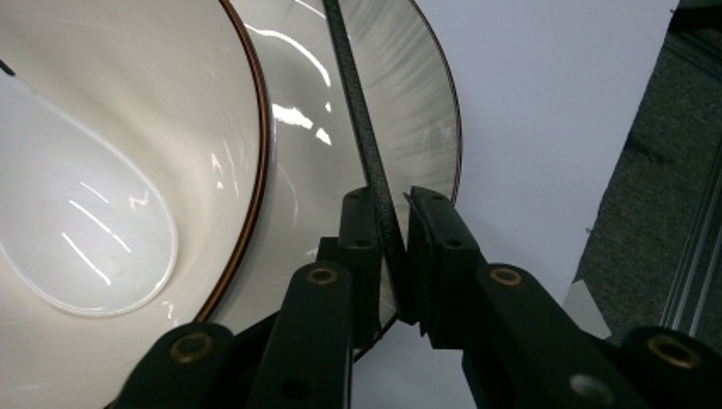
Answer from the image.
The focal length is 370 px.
Input: I want to know how far the spot at <276, 230> is from the camera. Use centimeters. Number only.
Output: 13.1
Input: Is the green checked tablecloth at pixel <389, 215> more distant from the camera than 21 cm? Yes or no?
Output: not in view
Input: is the camera less than 27 cm away from the spot at <492, 92>
Yes or no?
Output: yes
Input: How far is the bowl at pixel <128, 103> from the spot at <414, 149>, in centimeters? Number only.
Output: 9.9
